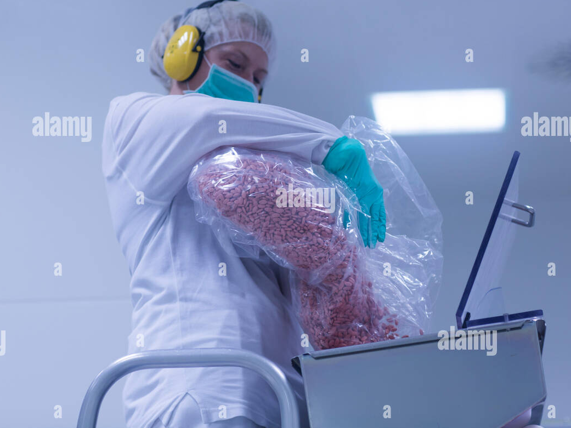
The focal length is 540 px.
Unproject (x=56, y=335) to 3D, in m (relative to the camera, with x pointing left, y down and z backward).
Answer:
(0.93, 0.50, -2.22)

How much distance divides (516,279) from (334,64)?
1637 mm

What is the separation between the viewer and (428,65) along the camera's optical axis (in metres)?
2.50

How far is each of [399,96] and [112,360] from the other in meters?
1.76

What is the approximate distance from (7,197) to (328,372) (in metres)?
2.01

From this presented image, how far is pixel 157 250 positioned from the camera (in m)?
1.15

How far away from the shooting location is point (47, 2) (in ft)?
8.04

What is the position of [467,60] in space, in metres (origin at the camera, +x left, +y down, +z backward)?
(-0.84, -0.72, -2.49)

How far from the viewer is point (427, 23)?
2413 mm

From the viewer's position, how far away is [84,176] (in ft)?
7.65

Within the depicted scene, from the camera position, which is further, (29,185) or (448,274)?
(448,274)

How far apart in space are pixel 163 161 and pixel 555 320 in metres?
2.76

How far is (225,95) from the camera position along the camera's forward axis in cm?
144

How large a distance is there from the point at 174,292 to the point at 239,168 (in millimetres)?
310

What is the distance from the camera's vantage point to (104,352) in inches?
86.8

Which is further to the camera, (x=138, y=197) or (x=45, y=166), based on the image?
(x=45, y=166)

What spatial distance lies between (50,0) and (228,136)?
1899 millimetres

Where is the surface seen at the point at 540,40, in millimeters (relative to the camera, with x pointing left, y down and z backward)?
(-1182, -805, -2471)

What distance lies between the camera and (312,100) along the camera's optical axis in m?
2.57

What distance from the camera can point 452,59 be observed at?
248cm

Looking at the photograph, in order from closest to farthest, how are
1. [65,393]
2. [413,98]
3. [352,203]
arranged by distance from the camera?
[352,203], [65,393], [413,98]

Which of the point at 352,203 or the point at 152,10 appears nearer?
the point at 352,203

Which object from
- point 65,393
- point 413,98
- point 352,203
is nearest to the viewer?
point 352,203
